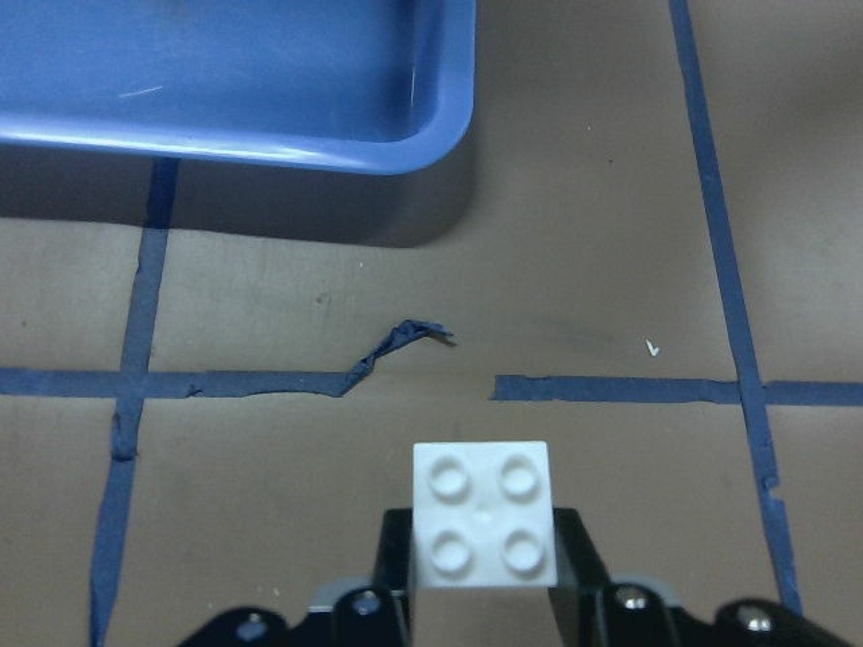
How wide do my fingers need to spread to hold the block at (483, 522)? About 3.2 cm
